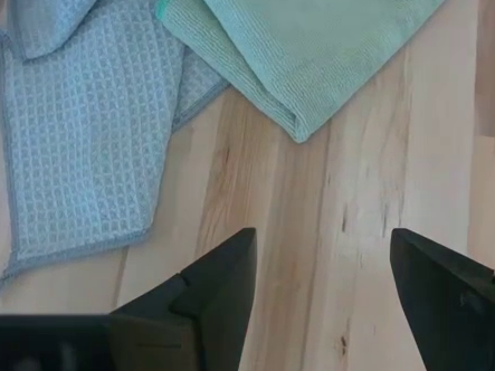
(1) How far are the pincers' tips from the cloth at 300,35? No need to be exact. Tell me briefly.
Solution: The gap is 0.18 meters.
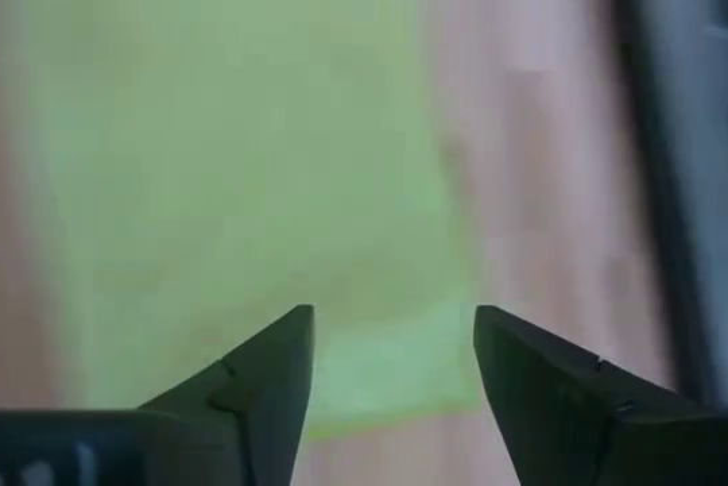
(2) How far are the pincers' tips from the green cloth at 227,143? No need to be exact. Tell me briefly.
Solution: The gap is 0.11 meters.
